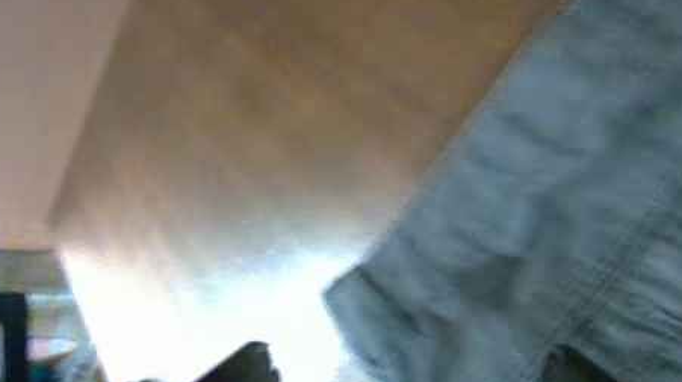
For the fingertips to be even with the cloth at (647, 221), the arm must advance 12 centimeters.
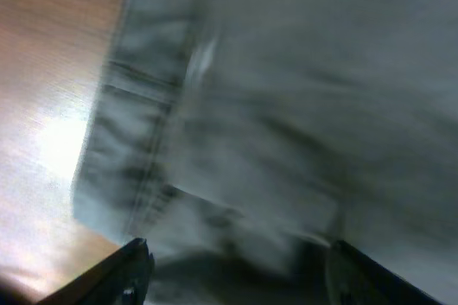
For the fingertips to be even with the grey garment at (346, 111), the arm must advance 7 centimeters.
